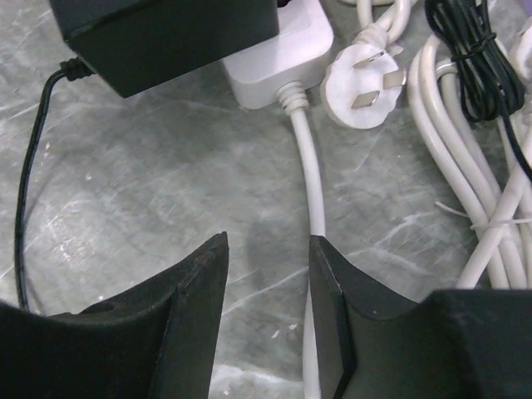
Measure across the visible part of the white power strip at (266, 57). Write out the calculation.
Physical span ≈ 4.9 cm
Edge pixels: (226, 74), (332, 31)
Span in the image = √((332 - 226)² + (74 - 31)²) = 114 px
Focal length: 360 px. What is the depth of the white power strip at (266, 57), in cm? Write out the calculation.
Depth = focal length × physical span / span in the image = 360 × 4.9 / 114 = 15.5 cm
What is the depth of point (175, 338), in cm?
7.6
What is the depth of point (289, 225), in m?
0.18
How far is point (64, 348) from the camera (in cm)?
4.3
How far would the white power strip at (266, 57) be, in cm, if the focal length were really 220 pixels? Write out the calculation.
Depth = focal length × physical span / span in the image = 220 × 4.9 / 114 = 9.5 cm
